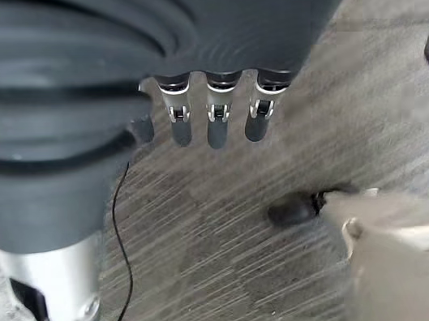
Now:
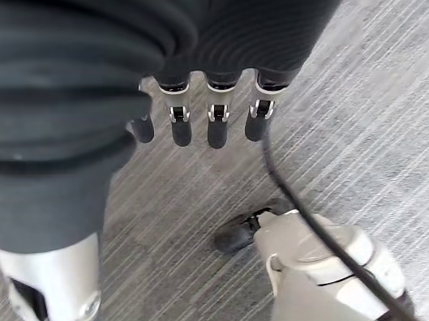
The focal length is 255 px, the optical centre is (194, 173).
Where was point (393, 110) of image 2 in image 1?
out of view
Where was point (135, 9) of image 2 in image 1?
on the gripper
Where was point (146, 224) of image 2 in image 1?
[204, 181]
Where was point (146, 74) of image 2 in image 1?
on the gripper
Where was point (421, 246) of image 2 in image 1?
out of view
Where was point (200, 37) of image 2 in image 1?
on the gripper
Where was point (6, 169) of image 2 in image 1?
on the gripper
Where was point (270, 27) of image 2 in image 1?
on the gripper
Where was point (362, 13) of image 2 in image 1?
out of view
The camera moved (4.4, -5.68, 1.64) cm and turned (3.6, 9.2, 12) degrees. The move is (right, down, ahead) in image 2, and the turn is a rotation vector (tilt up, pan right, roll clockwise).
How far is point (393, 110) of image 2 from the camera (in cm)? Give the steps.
Same point in image 1: out of view, so can't triangulate
Estimated depth ≈ 51.6 cm
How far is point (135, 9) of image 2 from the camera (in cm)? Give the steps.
Same point in image 1: it moves with the camera, so can't triangulate
Estimated depth ≈ 4.5 cm
